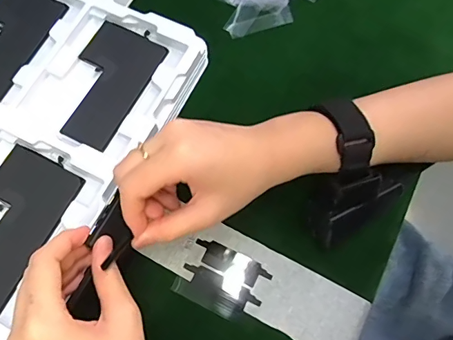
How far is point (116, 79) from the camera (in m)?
0.348
